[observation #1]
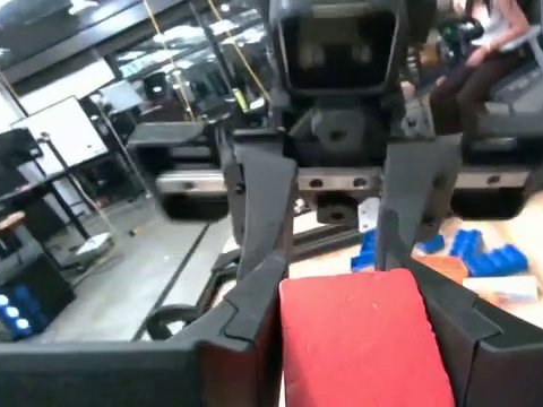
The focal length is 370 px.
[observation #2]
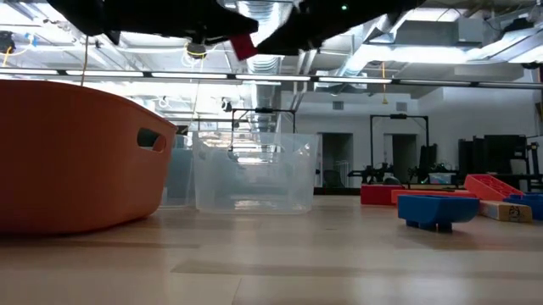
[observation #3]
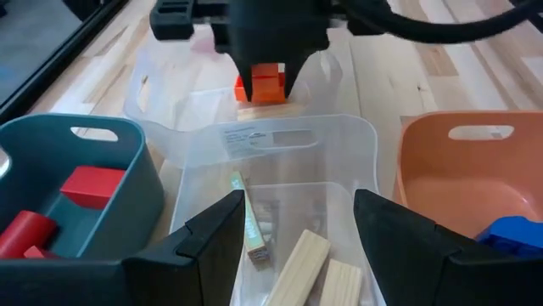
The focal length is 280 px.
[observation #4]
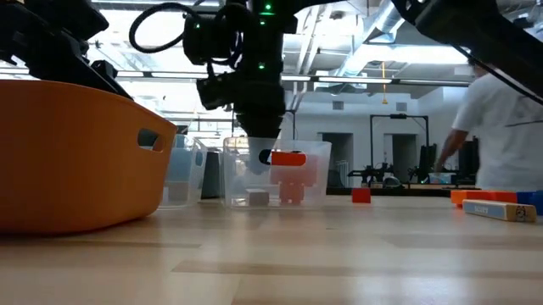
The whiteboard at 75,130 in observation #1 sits 409 cm from the camera.
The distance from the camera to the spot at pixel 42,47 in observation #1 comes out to 443 cm.
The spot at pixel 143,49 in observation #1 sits 450 cm from the camera.
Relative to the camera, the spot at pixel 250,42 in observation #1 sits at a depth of 451 cm.
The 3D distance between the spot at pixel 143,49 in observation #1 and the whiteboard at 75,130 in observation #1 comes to 128 cm.
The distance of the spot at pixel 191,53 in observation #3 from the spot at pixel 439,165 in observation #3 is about 38 cm.
